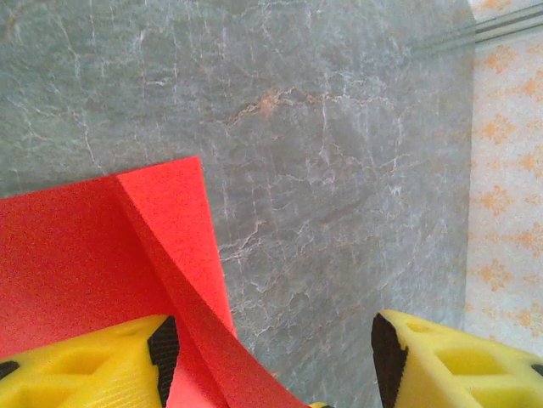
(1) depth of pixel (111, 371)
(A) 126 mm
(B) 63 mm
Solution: (B)
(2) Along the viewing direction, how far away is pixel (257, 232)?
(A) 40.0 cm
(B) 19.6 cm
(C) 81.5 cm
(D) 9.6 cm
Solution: (B)
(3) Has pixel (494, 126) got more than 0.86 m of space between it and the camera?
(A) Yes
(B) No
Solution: (B)
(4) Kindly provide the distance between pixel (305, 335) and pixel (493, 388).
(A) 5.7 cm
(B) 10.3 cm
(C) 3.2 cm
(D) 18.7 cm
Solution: (D)
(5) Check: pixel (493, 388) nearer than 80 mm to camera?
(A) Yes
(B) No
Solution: (A)
